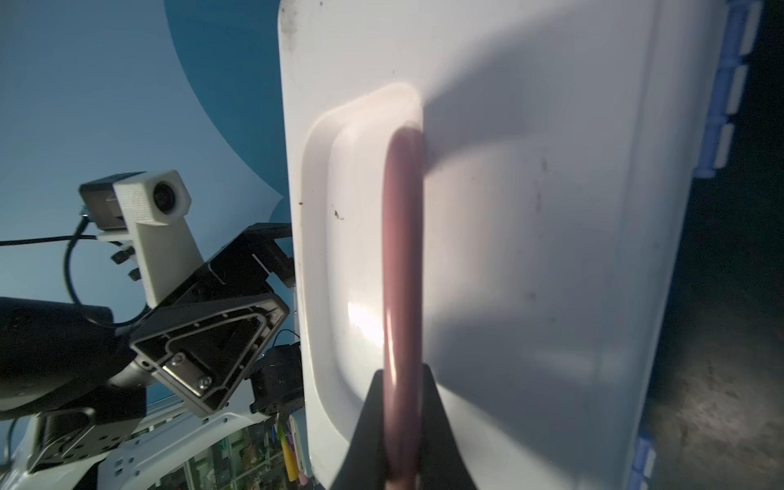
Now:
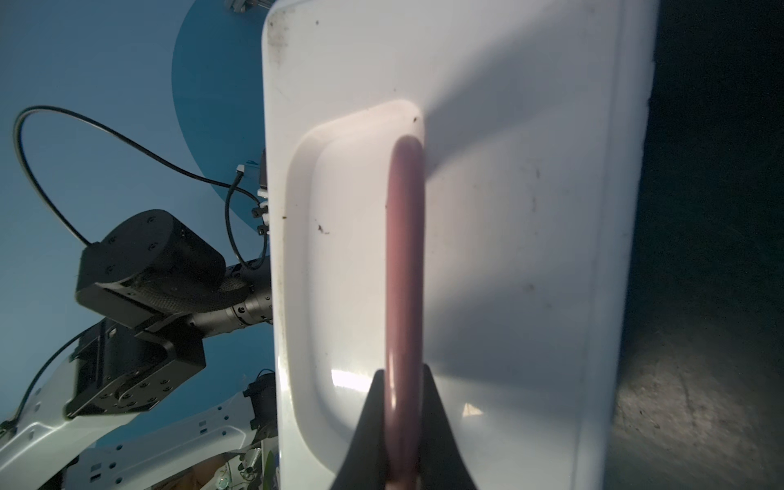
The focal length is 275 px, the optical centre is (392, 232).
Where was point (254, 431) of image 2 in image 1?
[256, 414]
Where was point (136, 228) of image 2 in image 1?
moved
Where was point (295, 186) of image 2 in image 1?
moved
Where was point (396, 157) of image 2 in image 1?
moved
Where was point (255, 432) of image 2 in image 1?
[259, 414]
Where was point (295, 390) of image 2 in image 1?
moved
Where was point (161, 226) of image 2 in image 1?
moved
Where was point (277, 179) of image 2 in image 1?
moved
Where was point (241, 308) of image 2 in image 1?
moved
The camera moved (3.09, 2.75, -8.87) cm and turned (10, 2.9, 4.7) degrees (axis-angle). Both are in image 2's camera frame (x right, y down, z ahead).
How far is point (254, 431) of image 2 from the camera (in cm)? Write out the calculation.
Match in image 1: (256, 414)
Lens distortion: small, but non-square pixels can throw off triangulation
Depth by eye ≈ 40.5 cm
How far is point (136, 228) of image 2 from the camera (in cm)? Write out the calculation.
Match in image 1: it moved, so can't triangulate
Depth by eye ≈ 19.8 cm
